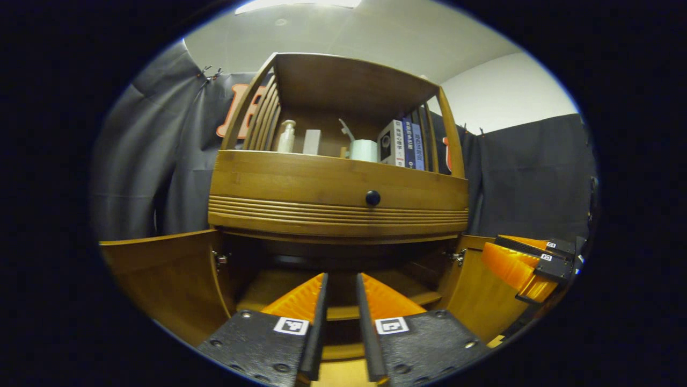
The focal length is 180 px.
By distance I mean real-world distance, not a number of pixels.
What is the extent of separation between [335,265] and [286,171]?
1.542ft

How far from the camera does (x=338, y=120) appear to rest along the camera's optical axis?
26.86 inches

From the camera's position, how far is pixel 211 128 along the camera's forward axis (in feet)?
1.756

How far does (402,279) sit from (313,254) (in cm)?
32.7

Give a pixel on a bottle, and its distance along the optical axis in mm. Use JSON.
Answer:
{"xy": [286, 136], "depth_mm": 502}

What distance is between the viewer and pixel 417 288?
1.340 feet

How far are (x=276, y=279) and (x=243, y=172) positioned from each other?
0.384 metres

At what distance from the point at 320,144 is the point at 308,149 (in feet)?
0.350

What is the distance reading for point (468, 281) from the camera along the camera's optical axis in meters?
0.260

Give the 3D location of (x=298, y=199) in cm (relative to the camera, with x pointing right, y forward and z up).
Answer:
(-6.8, 25.0, -0.5)

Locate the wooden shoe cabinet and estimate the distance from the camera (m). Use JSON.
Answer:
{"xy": [338, 183], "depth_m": 0.266}

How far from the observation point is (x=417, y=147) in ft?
1.783

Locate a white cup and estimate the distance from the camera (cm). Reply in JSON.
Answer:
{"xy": [364, 150], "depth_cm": 45.1}

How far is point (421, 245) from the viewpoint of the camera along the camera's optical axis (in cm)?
48.3

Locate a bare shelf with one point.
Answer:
(342, 292)

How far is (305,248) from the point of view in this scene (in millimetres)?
573

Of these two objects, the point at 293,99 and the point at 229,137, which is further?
the point at 293,99

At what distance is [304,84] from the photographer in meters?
0.506

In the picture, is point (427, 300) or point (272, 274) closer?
point (427, 300)

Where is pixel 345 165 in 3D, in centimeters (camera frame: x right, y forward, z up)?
(0.2, 27.2, 5.5)
